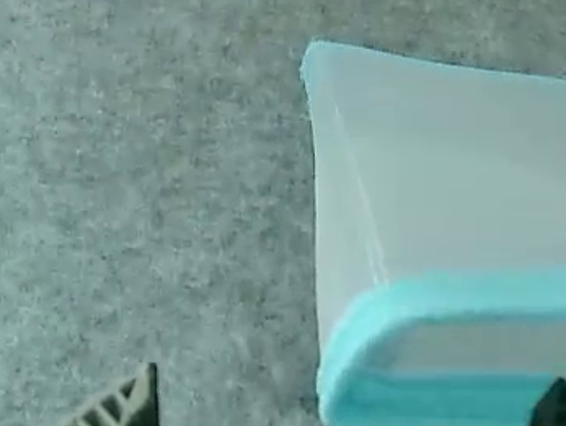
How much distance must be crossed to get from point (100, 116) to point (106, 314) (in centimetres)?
8.7

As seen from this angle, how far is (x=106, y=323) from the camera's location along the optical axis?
0.260 metres

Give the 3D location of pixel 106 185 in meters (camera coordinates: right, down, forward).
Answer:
(-0.069, -0.011, 0.289)

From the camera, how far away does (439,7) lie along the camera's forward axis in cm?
33.3

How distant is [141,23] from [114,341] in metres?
0.141

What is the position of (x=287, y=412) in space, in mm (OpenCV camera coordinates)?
(2, 69, 252)

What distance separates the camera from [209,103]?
30.7 centimetres

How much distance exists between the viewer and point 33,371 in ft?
0.817

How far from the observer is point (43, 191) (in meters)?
0.284

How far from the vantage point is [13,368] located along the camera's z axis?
0.818 feet

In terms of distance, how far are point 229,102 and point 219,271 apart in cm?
7.4

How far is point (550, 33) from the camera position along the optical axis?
1.079 feet

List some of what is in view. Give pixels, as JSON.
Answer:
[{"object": "pouch", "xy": [501, 219]}]

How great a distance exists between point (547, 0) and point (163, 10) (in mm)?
163

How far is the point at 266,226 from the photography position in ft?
0.936
